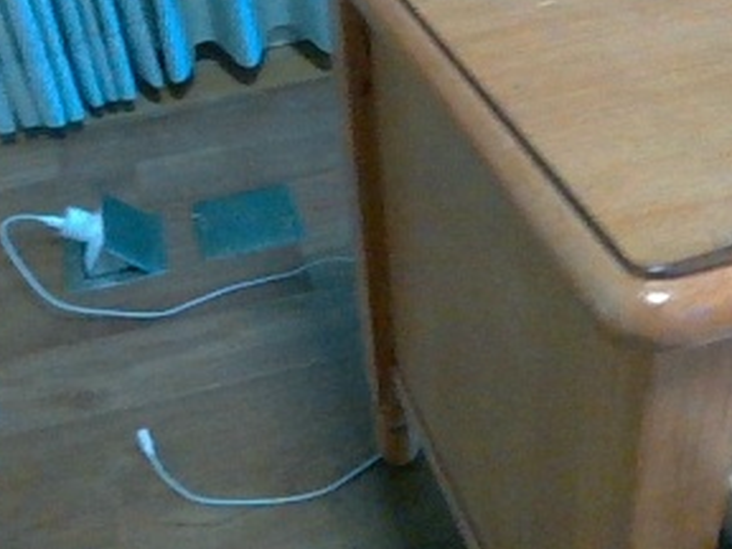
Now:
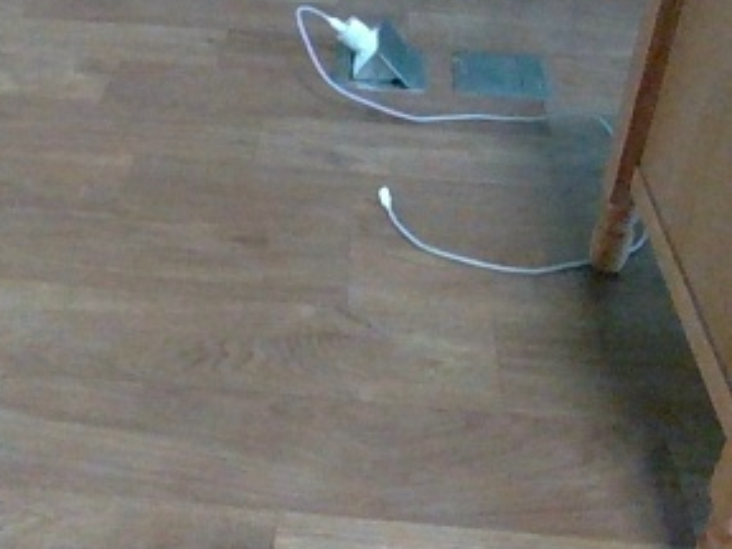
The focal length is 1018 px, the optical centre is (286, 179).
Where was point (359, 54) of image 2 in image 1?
[89, 245]
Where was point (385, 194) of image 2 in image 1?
[144, 436]
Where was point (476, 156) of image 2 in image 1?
[237, 343]
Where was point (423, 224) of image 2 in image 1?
[193, 464]
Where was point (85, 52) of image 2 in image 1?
out of view
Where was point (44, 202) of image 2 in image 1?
out of view
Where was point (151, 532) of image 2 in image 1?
out of view
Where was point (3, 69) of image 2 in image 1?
out of view
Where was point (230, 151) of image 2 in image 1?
out of view
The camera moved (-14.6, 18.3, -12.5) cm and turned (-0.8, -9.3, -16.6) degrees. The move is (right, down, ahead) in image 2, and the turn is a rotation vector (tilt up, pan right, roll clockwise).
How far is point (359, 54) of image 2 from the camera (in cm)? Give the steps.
Match in image 1: (89, 245)
Lens distortion: small
Without the rotation = (89, 245) rotated by (0.8, 9.3, 16.6) degrees = (246, 195)
Parallax in y = 195 − 54 = 141 px
Pixels from centre = 195 − 179 = 16 px
Depth = (focal length × move down − pixels from centre × move ahead) ÷ parallax = (1018 × 18.3 − 16 × (-12.5)) ÷ 141 = (18629.4 − (-200)) ÷ 141 = 18829.4 ÷ 141 = 133.5 cm
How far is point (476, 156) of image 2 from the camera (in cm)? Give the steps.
Match in image 1: (237, 343)
Lens distortion: small
Without the rotation = (237, 343) rotated by (0.8, 9.3, 16.6) degrees = (357, 332)
Parallax in y = 332 − 156 = 176 px
Pixels from centre = 332 − 179 = 153 px
Depth = (focal length × move down − pixels from centre × move ahead) ÷ parallax = (1018 × 18.3 − 153 × (-12.5)) ÷ 176 = (18629.4 − (-1912.5)) ÷ 176 = 20541.9 ÷ 176 = 116.7 cm
